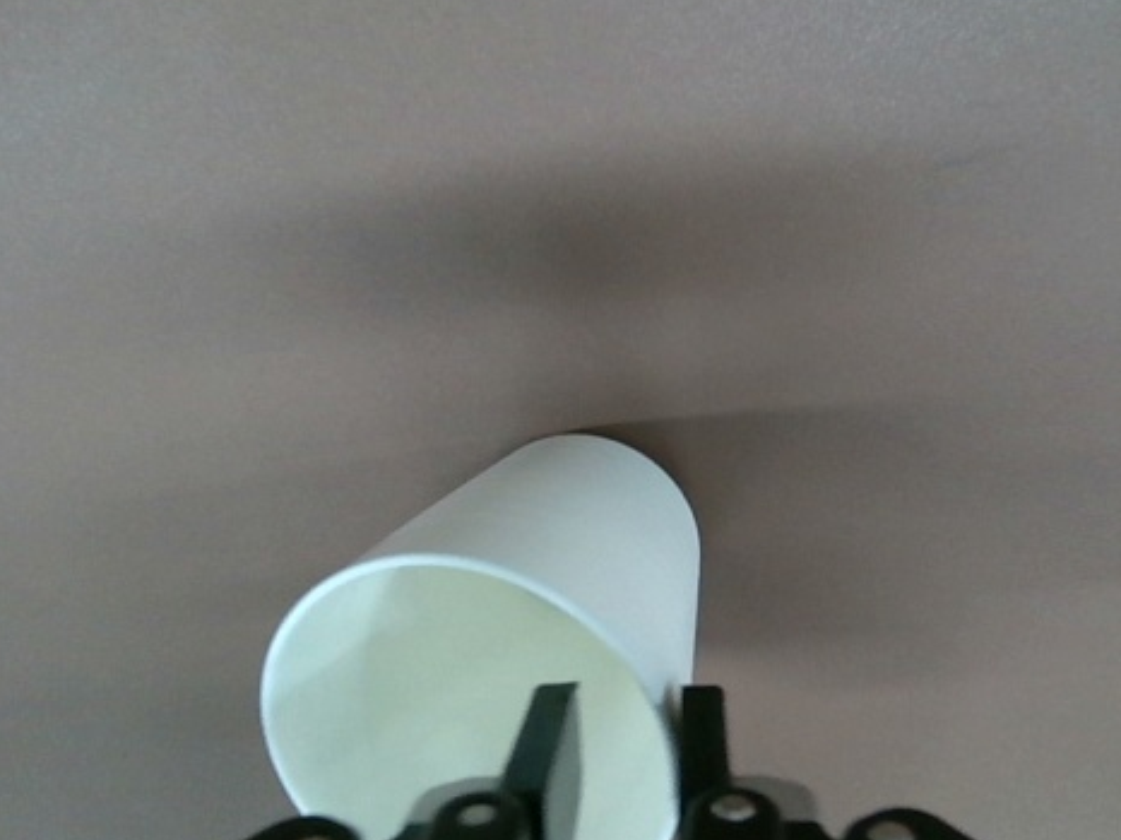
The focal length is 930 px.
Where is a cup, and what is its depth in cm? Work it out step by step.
Pixel: (552, 571)
Edge pixels: (270, 645), (677, 689)
Size in the image = √((677 - 270)² + (689 - 645)²) = 409 px
Real size ≈ 6.5 cm
Depth = focal length · real size / size in the image = 930 · 6.5 / 409 = 14.8 cm
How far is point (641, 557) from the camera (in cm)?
17.3
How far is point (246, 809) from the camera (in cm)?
27.6
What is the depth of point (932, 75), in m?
0.193
